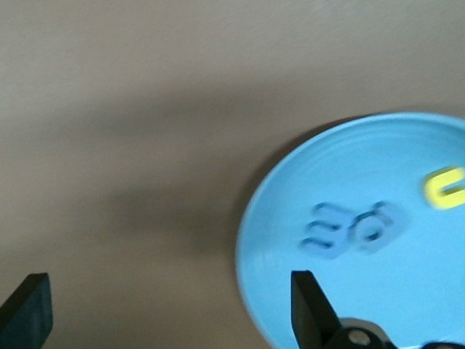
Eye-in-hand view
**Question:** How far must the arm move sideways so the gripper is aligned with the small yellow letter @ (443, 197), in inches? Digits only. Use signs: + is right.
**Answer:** 6.6

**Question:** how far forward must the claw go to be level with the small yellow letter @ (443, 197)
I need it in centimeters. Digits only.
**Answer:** 9.2

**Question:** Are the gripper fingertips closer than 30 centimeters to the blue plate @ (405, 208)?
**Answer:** Yes.

